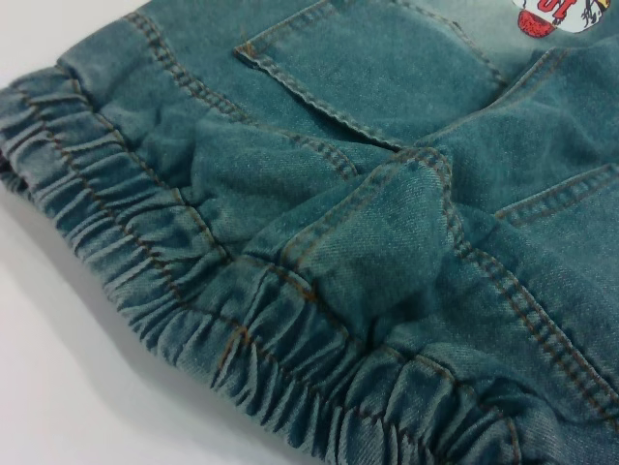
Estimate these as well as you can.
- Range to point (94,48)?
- The camera is 0.254 metres from point (94,48).
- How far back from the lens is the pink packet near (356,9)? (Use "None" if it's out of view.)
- None
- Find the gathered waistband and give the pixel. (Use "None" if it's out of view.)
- (194,292)
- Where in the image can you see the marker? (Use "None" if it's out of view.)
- None
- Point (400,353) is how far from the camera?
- Close to 0.215 metres.
